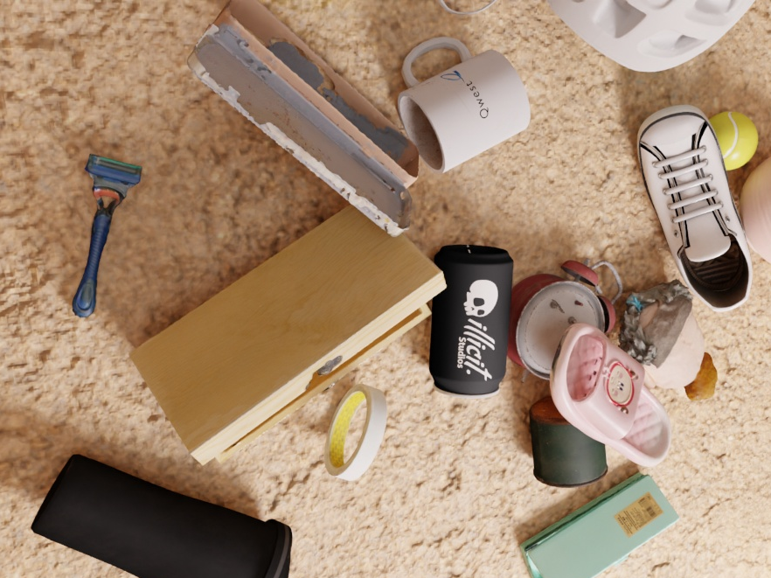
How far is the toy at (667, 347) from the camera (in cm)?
94.0
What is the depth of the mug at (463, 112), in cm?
76.6
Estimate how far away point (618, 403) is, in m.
0.821
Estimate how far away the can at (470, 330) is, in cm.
81.9
